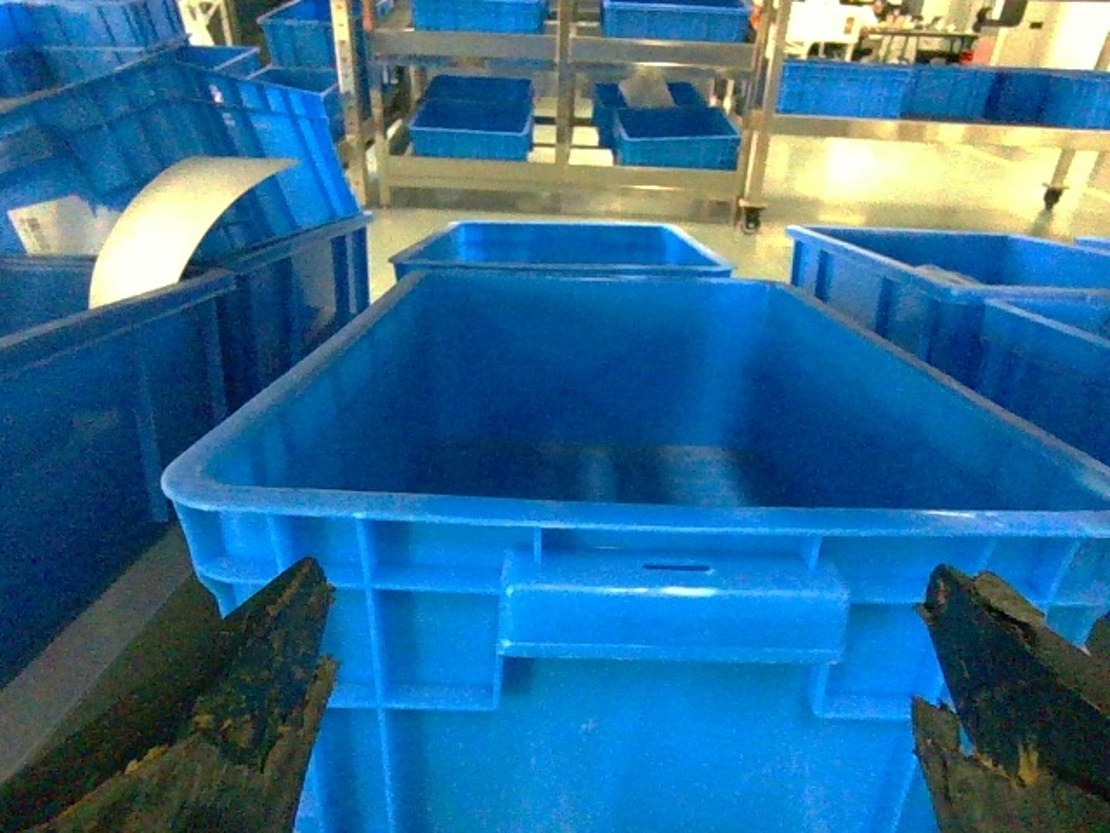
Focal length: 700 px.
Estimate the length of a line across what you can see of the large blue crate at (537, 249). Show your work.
Physical size ≈ 32.5 cm
Edge pixels: (404, 250), (708, 248)
Size in the image = sqrt((708 - 404)^2 + (250 - 248)^2) = 304 px
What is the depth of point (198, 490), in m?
0.203
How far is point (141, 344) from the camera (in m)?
0.446
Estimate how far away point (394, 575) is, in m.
0.209
